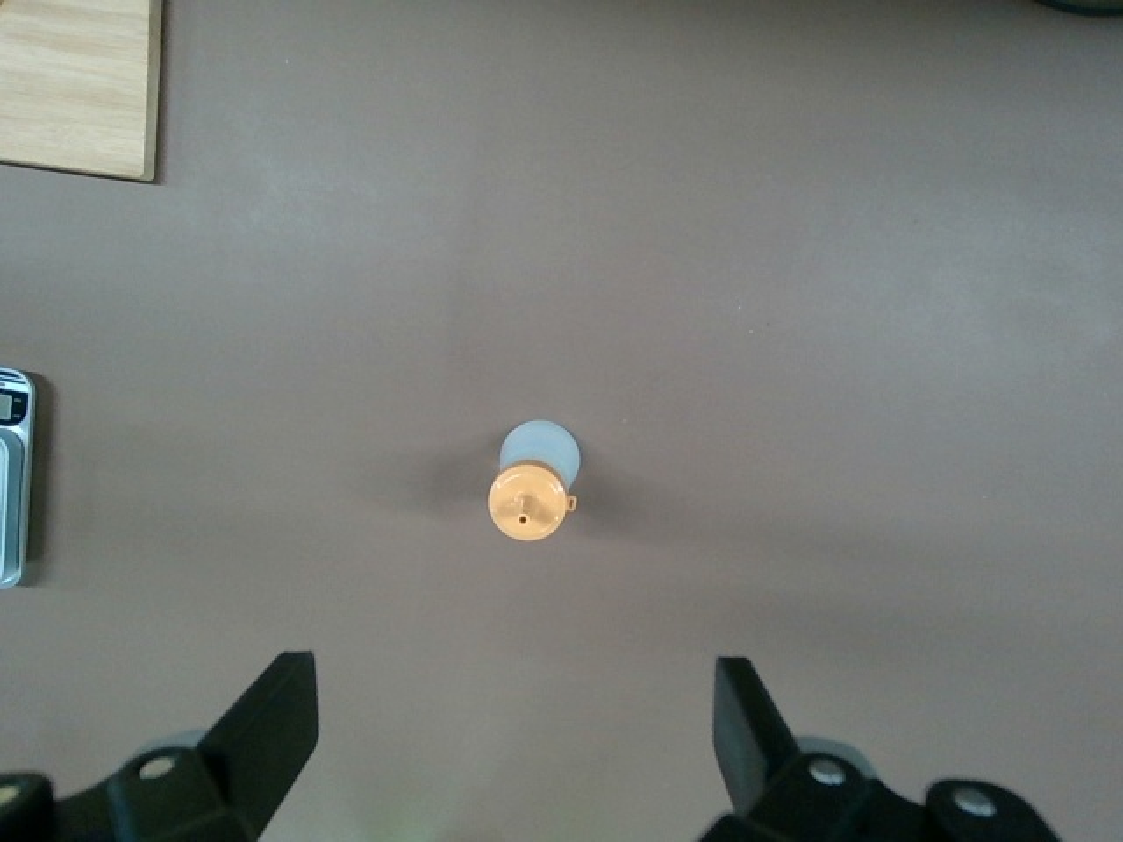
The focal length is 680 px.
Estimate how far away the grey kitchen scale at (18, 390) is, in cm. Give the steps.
Physical size ≈ 19.4 cm
Edge pixels: (17, 372), (17, 583)
Size in pixels = 583 − 372 = 211 px
Depth = focal length × physical size ÷ size in pixels = 680 × 19.4 ÷ 211 = 62.5 cm
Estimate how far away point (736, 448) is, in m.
0.609
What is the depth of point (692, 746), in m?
0.652
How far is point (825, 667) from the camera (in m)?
0.638
